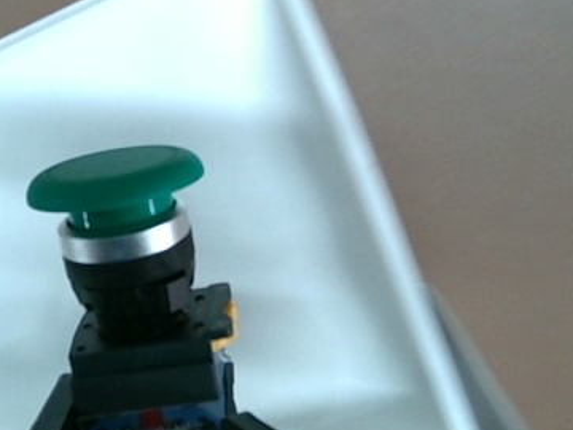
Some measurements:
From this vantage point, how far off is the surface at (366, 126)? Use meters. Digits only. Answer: 0.321
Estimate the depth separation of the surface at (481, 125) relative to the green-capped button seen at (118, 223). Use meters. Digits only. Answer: 0.185
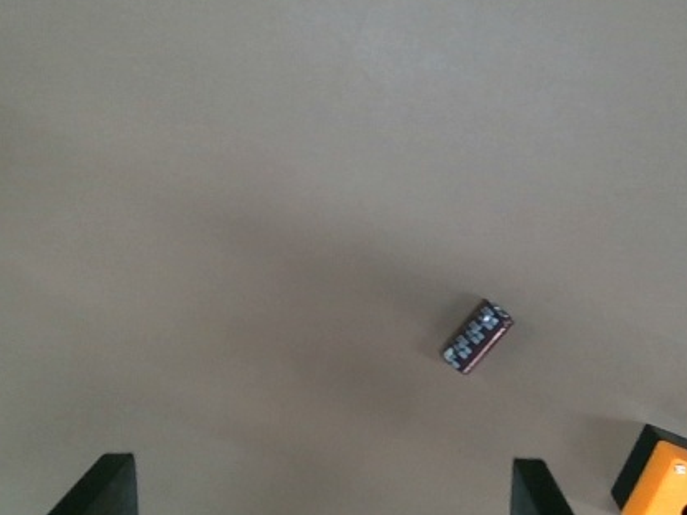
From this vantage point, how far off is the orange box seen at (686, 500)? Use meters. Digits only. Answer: 0.508
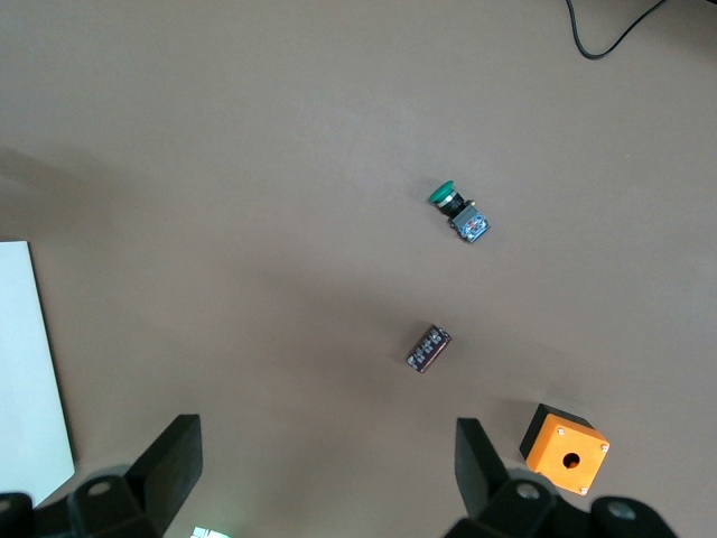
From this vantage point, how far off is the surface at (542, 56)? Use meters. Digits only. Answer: 0.540
